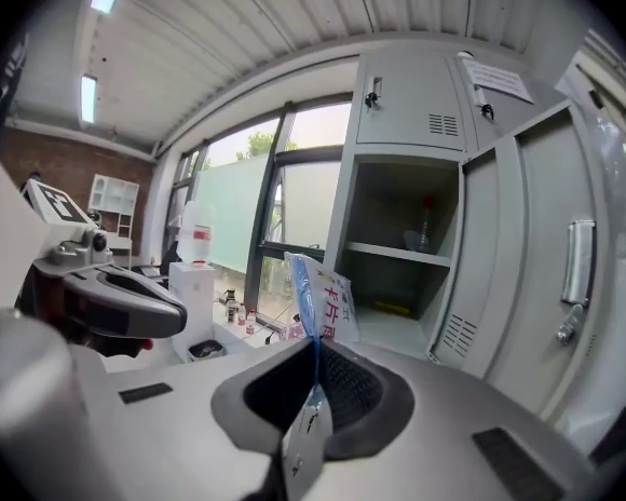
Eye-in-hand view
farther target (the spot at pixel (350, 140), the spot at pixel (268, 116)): The spot at pixel (268, 116).
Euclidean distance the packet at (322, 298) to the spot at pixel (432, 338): 305 mm.
